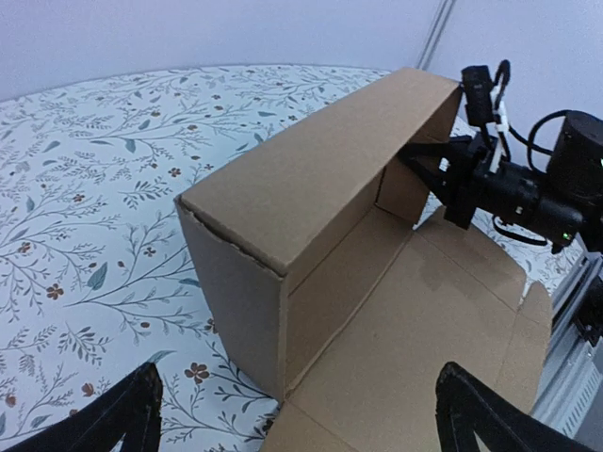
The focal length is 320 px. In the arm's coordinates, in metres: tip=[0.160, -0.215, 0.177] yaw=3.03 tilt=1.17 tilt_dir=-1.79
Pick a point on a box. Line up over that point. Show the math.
Box: at (342, 308)
Going straight down, the gripper lands at: (246, 427)
Offset right in the image ≈ 0.085 m
Offset up in the image ≈ 0.117 m
Image right, in the arm's axes = (cos(yaw), sin(yaw)) = (cos(3.03), sin(3.03)) = (-0.994, 0.111)
Image up, in the arm's axes = (-sin(yaw), cos(yaw)) = (-0.111, -0.994)
Move = offset right × image right + offset up × image up = 0.085 × (-0.994, 0.111) + 0.117 × (-0.111, -0.994) = (-0.097, -0.107) m
Target = tip + move = (0.160, -0.215) + (-0.097, -0.107) = (0.063, -0.322) m
Distance to move = √((-0.097)² + (-0.107)²) = 0.144 m
Lined up before the move (within 0.02 m)? 0.144 ≥ 0.02, so no
